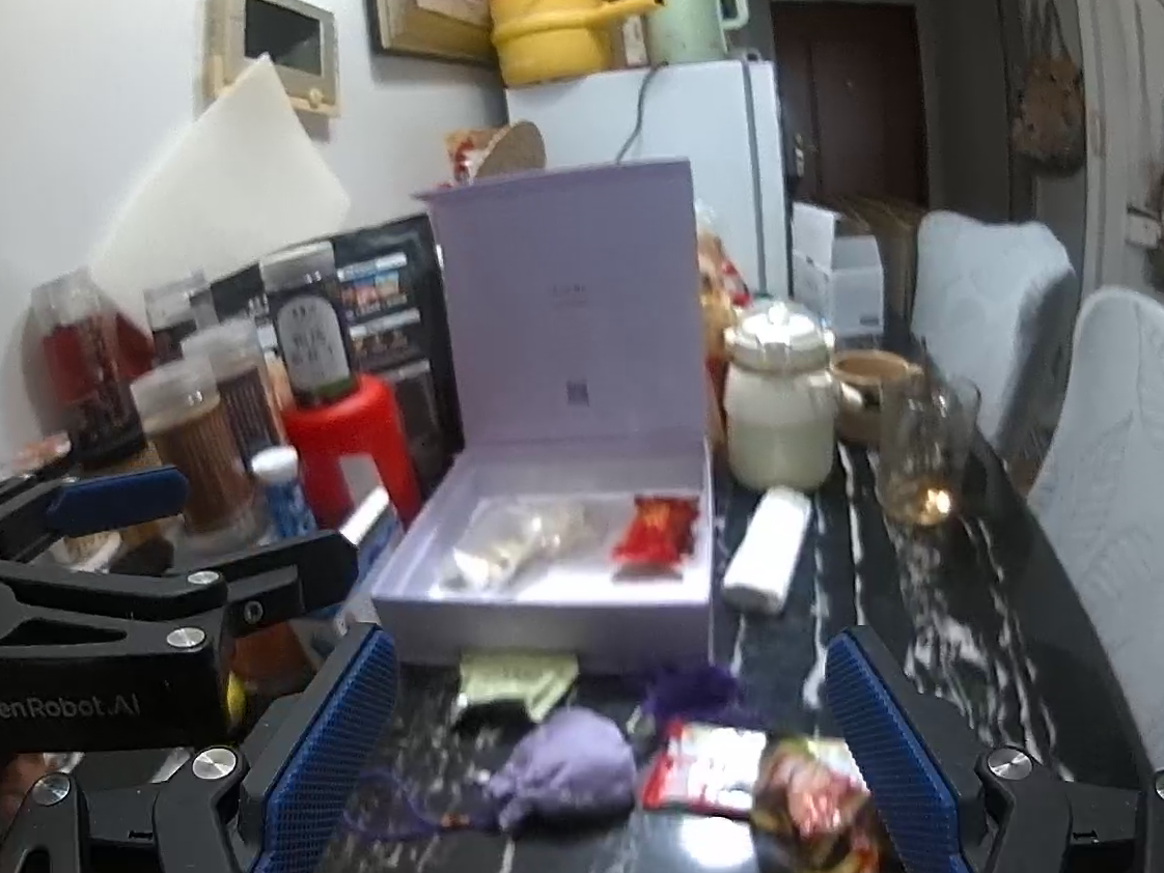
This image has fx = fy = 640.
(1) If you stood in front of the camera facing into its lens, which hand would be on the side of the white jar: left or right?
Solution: Left.
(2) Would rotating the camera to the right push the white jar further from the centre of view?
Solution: No.
